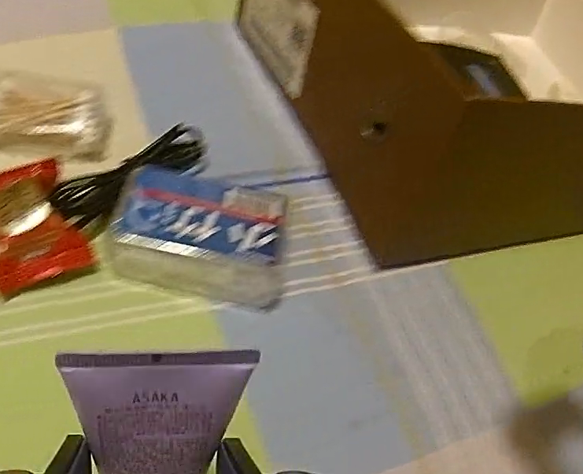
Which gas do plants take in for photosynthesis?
Carbon dioxide
is the box at <470, 154> behind the lilac tube at <156, 431> depth-wise
yes
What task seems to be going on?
Holding or moving a tube
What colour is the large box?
The large box is brown on the outside.
please estimate depth for the red sachet at <34, 228>
Answer in cm. A rough figure will do. Write numbers in words.
twenty-six centimetres
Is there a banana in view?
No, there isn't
Which one is farther, camera-wise: the point at <199, 7> or the point at <199, 242>?
the point at <199, 7>
Camera distance of the point at <199, 381>? Answer in cm. A rough figure will do. Write numbers in words.
twelve centimetres
